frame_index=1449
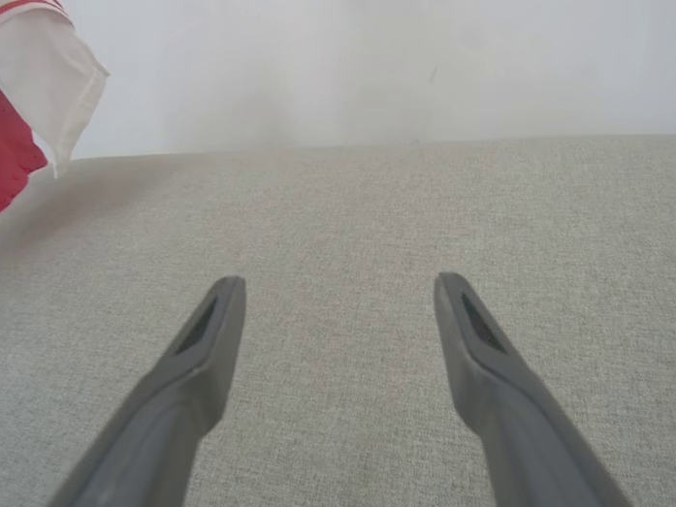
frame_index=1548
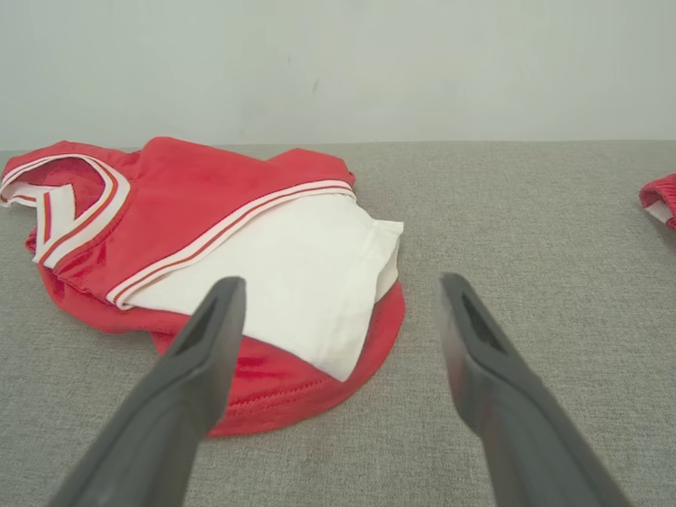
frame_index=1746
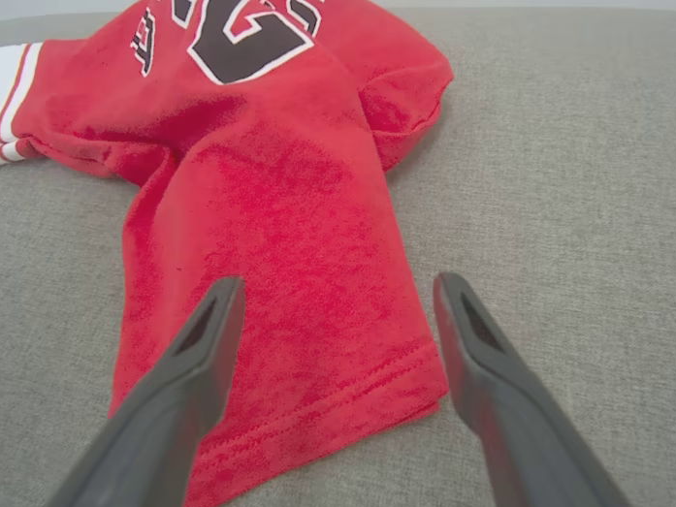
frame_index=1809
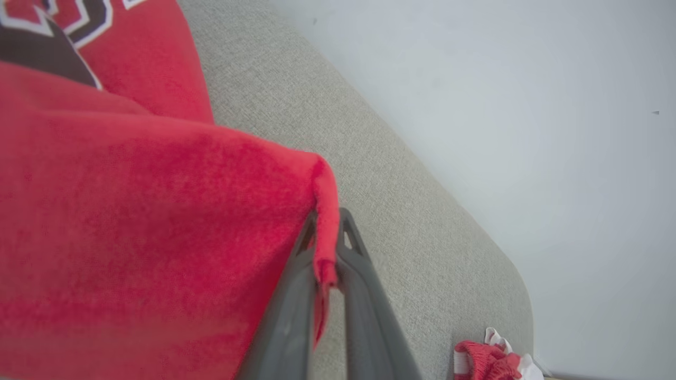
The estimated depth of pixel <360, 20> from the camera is 385mm.
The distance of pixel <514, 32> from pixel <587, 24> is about 77mm.
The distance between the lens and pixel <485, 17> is 324mm.
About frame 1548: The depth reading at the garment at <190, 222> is 283mm.
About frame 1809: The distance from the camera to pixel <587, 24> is 283mm.
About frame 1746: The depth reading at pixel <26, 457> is 174mm.
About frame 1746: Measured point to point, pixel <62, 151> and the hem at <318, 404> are 195mm apart.
